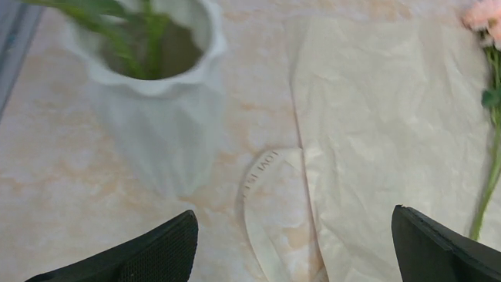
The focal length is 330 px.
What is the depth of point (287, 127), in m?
0.422
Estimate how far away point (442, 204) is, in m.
0.458
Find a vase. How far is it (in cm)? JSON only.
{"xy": [160, 115], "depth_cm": 17.1}
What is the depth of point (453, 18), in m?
0.560
